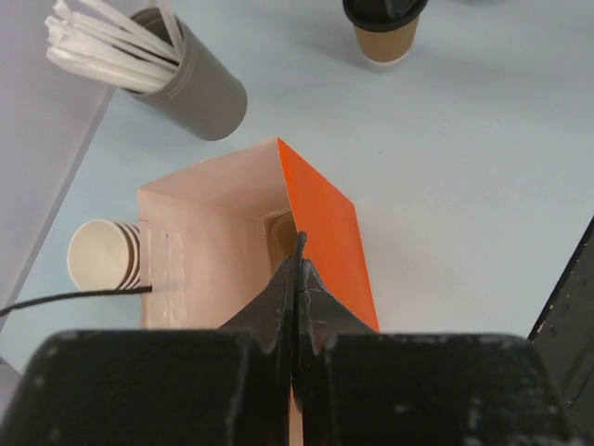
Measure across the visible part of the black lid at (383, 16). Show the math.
Physical span ≈ 7.1 cm
Edge pixels: (347, 16), (417, 16)
Apparent span = 417 − 347 = 70 px
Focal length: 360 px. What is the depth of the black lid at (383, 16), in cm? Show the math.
Depth = focal length × physical span ÷ apparent span = 360 × 7.1 ÷ 70 = 36.5 cm
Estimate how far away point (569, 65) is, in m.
0.421
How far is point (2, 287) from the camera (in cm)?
61.9
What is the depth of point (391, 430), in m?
0.030
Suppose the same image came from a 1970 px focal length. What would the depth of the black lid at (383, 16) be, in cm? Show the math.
Depth = focal length × physical span ÷ apparent span = 1970 × 7.1 ÷ 70 = 199.8 cm
